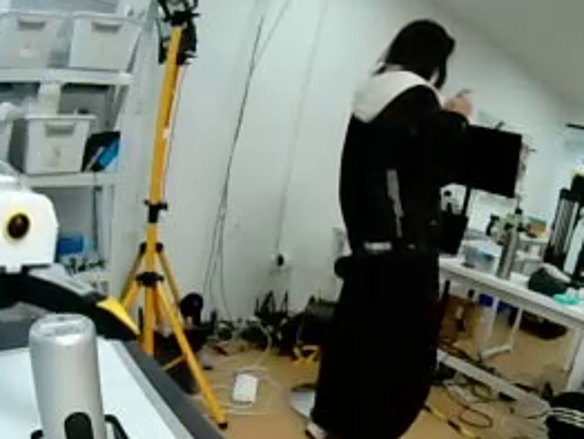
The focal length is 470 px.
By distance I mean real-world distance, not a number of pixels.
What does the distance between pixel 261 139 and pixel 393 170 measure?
5.090ft

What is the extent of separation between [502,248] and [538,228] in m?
2.381

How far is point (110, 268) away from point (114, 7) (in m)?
1.276

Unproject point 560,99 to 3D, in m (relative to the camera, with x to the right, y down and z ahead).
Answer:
(3.139, -1.679, 5.037)

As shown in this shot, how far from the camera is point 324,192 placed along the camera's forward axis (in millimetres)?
3241

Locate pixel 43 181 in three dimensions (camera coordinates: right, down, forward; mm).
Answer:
(-1020, -215, 1741)

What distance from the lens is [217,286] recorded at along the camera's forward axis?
2.862m

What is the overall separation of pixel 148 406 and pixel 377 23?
326.5 cm

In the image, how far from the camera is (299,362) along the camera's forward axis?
8.478 feet

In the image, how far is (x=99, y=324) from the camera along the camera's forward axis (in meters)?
0.371

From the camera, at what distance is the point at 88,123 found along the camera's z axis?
69.88 inches

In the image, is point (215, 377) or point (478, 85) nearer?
point (215, 377)

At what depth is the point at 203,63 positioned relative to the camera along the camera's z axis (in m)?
2.587

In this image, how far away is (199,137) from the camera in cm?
265.5

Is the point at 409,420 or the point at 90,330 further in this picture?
the point at 409,420

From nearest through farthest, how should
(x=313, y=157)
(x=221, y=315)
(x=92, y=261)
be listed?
1. (x=92, y=261)
2. (x=221, y=315)
3. (x=313, y=157)

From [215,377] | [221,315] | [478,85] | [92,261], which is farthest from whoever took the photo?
[478,85]

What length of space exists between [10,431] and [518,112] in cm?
503.8

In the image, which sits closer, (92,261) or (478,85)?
(92,261)

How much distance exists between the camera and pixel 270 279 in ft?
10.154

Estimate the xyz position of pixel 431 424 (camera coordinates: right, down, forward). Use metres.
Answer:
(0.638, 0.952, 1.972)

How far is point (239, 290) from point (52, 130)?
1650mm

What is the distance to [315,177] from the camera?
3179 mm
